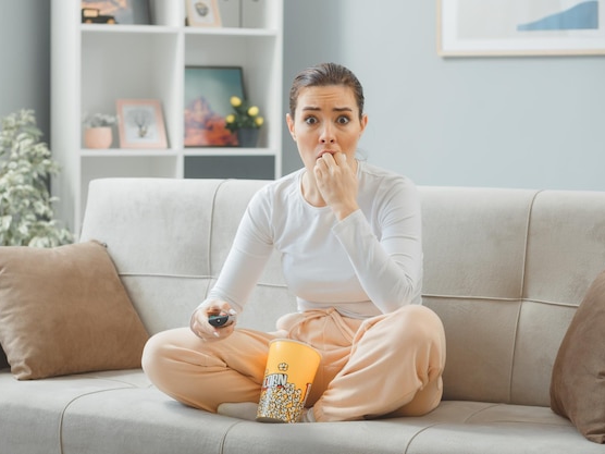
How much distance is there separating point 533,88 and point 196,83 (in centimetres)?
137

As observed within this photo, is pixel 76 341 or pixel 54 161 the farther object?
pixel 54 161

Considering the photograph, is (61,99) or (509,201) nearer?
(509,201)

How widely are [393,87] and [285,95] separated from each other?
52 centimetres

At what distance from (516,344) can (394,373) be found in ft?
1.50

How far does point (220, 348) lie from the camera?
91.4 inches

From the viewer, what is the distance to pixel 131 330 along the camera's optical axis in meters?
2.80

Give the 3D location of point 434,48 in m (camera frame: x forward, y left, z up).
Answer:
(4.36, -0.53, 0.71)

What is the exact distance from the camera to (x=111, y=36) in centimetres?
441

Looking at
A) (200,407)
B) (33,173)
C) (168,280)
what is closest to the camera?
(200,407)

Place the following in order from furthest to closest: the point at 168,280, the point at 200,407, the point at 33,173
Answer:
the point at 33,173 → the point at 168,280 → the point at 200,407

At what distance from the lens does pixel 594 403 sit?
206 cm

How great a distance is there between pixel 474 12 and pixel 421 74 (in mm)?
331

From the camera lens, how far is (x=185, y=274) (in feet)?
9.42

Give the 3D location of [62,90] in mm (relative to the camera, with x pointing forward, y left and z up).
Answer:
(4259, 943, 535)

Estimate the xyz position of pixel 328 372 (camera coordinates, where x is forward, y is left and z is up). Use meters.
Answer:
(2.31, -0.05, -0.31)

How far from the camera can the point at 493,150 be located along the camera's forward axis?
4.26 metres

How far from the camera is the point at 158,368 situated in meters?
2.31

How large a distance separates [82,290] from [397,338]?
0.98 meters

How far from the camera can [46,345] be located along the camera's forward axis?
8.65 ft

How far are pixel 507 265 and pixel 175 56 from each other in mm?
2178

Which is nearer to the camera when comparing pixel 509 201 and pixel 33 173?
pixel 509 201

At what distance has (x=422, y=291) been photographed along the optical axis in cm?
258
